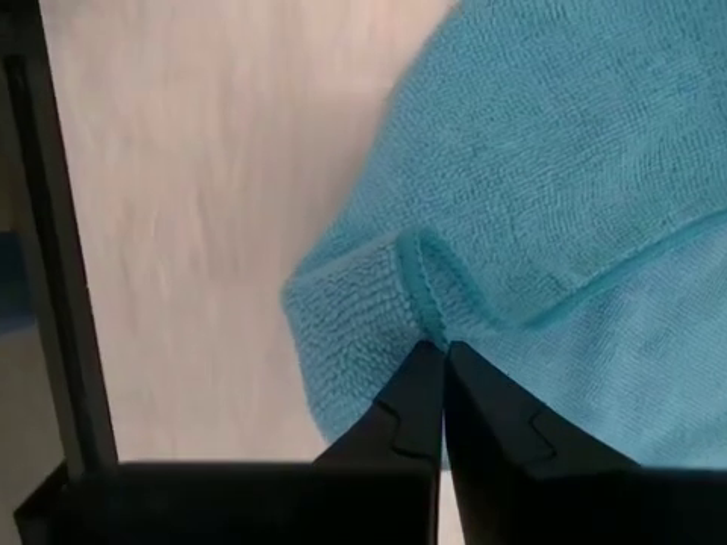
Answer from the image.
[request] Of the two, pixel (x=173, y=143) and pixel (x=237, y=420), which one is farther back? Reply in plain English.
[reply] Probably pixel (x=237, y=420).
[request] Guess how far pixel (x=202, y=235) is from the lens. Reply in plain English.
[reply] I'd say 17.6 cm.
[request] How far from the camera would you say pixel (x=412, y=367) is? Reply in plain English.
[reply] About 8.8 cm.
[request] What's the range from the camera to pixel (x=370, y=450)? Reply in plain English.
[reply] Maybe 6.0 cm.
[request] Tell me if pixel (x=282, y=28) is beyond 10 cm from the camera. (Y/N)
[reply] Y.
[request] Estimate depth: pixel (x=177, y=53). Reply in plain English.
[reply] About 16.1 cm from the camera.
